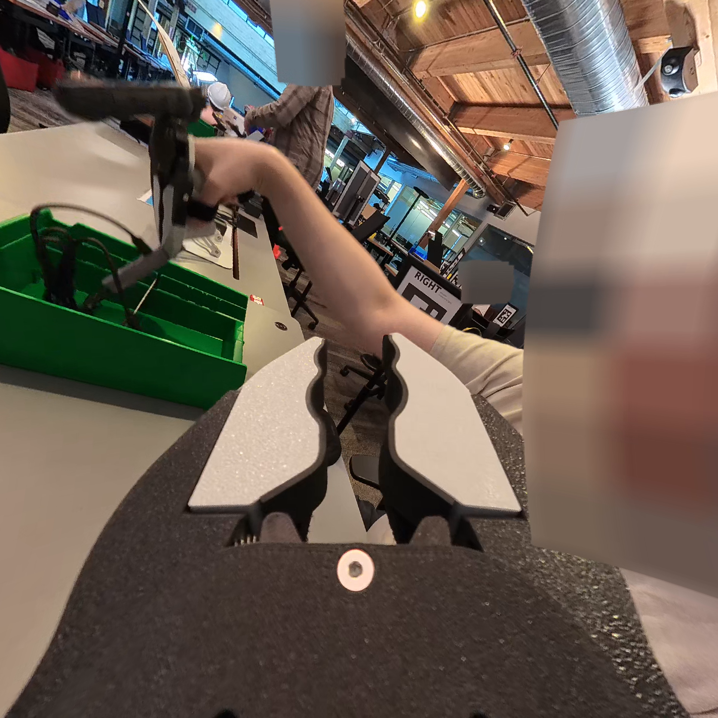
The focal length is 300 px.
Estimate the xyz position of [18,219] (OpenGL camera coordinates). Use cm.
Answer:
(-40.3, 16.5, -35.6)

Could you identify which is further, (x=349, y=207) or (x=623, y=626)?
(x=349, y=207)

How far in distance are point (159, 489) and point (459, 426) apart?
0.07m

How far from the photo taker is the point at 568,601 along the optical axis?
4.9 cm

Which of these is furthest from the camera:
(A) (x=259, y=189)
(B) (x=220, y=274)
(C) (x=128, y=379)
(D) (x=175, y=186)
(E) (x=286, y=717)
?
(B) (x=220, y=274)

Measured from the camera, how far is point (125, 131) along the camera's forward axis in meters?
1.48

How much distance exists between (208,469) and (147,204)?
1190mm

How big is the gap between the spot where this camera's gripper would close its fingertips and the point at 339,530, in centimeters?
35.2

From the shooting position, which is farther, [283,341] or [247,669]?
[283,341]

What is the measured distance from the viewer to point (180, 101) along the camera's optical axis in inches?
12.25

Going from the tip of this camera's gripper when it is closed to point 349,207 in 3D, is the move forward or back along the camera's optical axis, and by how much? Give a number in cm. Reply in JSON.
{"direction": "forward", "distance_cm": 161.2}

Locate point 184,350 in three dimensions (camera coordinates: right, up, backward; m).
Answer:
(-0.203, 0.010, -0.351)

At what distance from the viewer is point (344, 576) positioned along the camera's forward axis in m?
0.05

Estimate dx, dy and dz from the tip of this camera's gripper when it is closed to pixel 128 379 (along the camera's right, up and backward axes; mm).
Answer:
(-277, -34, -220)

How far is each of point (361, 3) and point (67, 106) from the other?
232.78 inches

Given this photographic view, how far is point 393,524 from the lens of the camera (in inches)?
16.62

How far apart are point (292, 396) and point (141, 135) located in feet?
6.85

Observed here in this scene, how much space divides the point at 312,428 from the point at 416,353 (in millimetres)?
52

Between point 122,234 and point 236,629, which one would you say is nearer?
point 236,629

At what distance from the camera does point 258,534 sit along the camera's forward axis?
65 mm

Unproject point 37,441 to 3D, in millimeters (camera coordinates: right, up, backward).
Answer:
(-306, -78, -287)

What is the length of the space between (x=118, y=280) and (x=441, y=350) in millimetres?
440

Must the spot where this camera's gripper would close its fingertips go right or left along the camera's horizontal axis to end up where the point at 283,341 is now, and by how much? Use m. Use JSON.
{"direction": "left", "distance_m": 0.177}

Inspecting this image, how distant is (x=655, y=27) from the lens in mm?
2151

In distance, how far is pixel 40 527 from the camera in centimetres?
24.3

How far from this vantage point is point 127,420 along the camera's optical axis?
35.2 cm

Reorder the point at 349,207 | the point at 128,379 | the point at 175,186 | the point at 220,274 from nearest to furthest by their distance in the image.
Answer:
the point at 175,186
the point at 128,379
the point at 220,274
the point at 349,207
